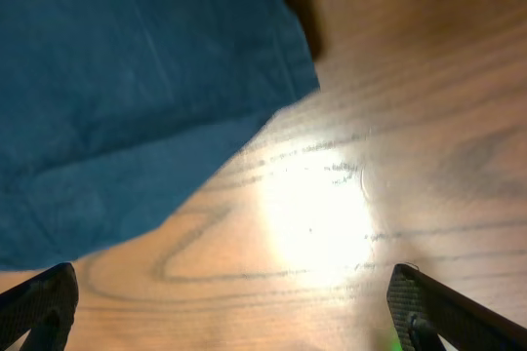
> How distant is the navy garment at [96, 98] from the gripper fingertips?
17.2cm
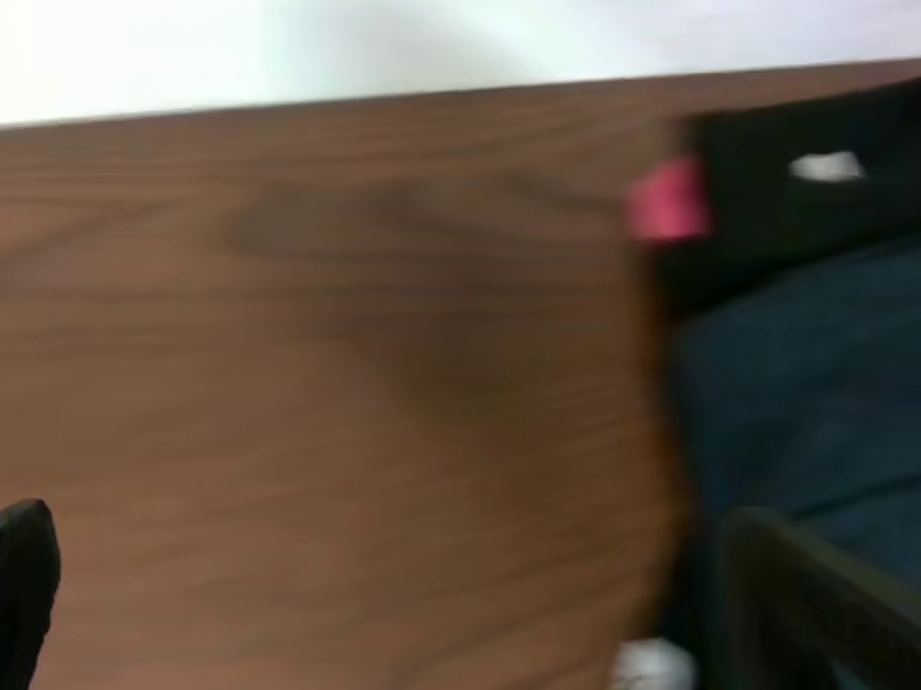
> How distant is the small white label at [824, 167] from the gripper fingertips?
39.4cm
